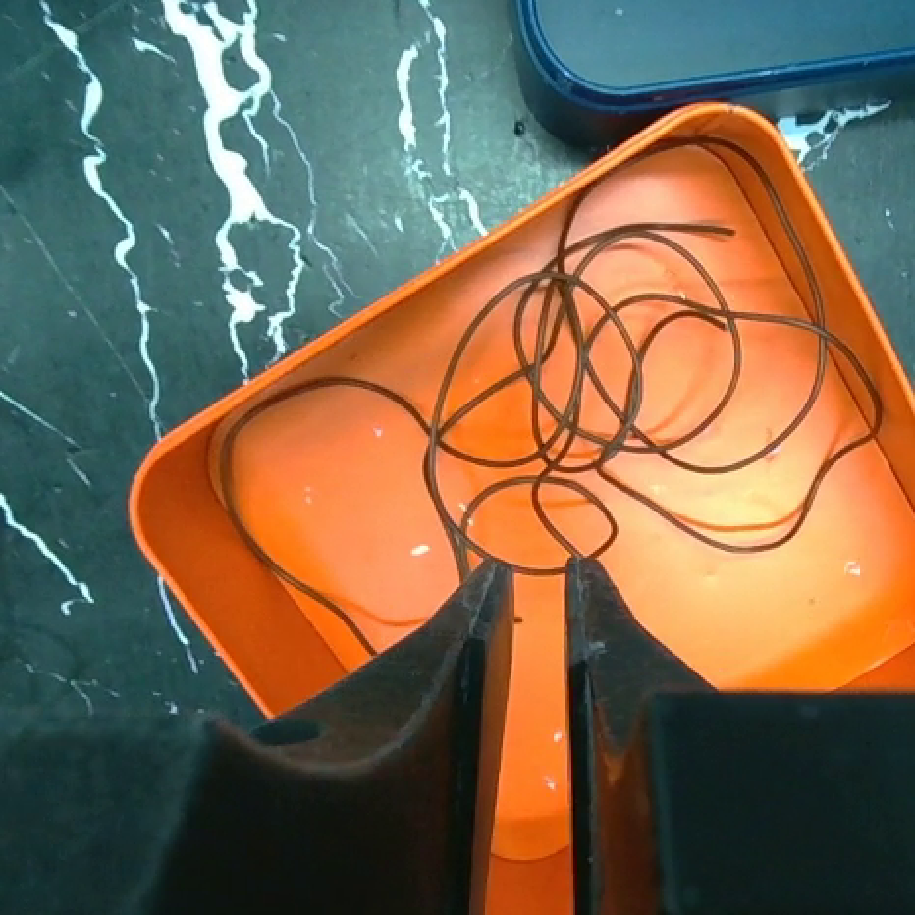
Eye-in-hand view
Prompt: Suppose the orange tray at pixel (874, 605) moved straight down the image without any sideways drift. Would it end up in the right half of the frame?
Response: Yes.

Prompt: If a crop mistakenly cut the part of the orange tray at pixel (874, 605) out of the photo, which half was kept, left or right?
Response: Left.

